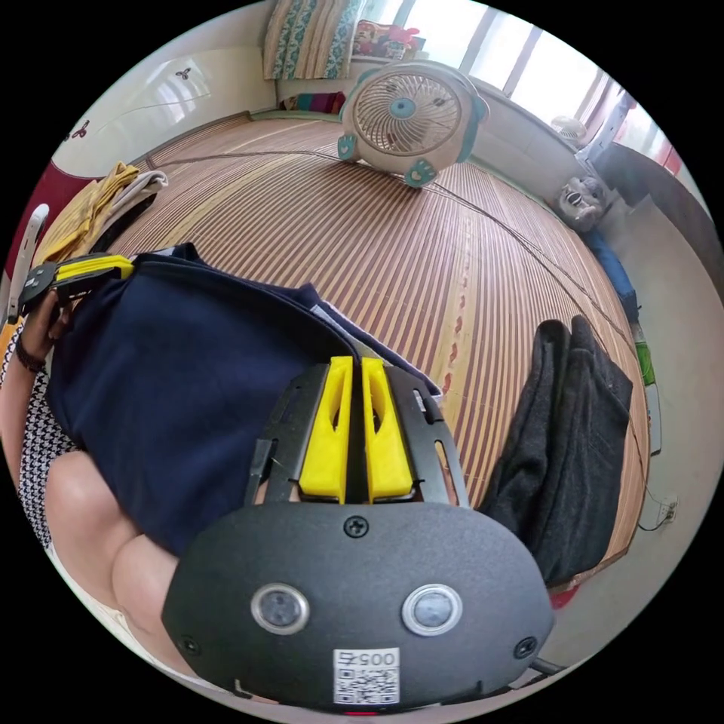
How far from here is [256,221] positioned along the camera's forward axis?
26.3 cm

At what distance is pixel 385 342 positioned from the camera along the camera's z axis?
22.8 cm

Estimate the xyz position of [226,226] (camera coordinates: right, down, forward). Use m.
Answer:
(-0.221, -0.223, 0.251)

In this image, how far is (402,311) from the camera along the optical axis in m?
0.247

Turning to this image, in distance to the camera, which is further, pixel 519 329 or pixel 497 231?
pixel 497 231

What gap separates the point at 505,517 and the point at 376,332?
24.1 cm

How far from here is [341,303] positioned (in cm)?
23.7

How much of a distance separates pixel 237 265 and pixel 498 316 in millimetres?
369

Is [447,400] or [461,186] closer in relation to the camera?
[447,400]

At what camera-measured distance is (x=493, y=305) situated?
0.905 ft

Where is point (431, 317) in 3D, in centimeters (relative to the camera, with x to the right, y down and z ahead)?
(8.2, -6.0, 25.0)

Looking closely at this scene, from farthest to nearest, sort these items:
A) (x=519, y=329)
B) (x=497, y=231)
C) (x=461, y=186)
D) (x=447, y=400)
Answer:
(x=461, y=186), (x=497, y=231), (x=519, y=329), (x=447, y=400)

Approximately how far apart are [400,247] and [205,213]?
0.354 m

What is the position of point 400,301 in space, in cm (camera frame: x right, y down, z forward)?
(4.4, -8.1, 25.2)

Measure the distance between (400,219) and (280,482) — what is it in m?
0.403

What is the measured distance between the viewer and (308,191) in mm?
310

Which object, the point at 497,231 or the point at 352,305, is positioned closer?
the point at 352,305

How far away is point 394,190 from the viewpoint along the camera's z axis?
0.367 metres

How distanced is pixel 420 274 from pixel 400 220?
13.6 centimetres

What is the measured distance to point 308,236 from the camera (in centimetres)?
26.6

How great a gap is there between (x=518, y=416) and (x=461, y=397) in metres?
0.080

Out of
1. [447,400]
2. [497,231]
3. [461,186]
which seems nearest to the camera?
[447,400]

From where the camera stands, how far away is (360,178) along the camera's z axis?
1.197 ft
